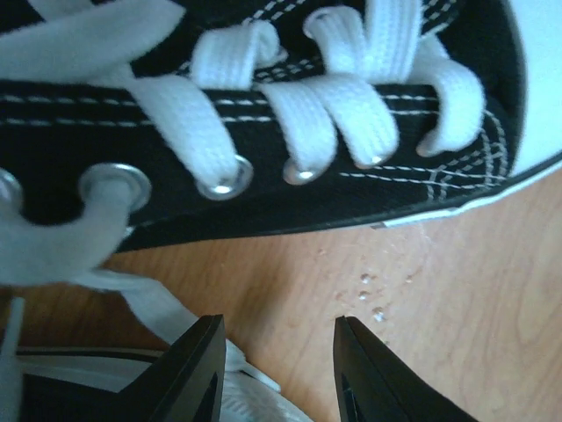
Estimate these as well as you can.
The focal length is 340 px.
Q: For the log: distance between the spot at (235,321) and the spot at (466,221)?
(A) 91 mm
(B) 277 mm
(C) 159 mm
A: (A) 91 mm
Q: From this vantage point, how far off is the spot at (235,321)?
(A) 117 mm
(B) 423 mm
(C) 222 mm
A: (A) 117 mm
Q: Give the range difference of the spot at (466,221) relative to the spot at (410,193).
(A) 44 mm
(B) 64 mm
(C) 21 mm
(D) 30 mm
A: (A) 44 mm
